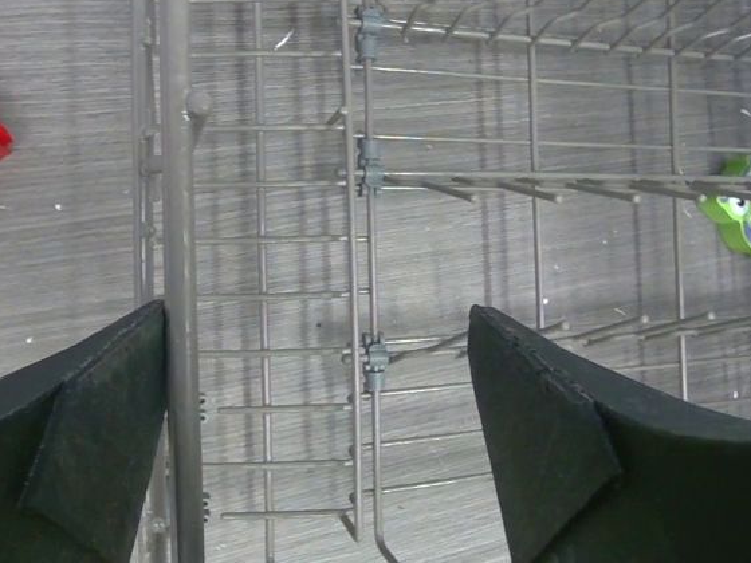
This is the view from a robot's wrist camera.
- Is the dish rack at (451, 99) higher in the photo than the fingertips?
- yes
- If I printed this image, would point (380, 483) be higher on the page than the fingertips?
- no
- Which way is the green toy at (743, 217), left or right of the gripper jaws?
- right
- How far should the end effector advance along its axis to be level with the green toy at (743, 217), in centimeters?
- 20.4 centimeters
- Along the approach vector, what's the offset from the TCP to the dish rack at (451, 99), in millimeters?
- 234 millimeters
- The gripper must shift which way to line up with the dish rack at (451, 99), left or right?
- right
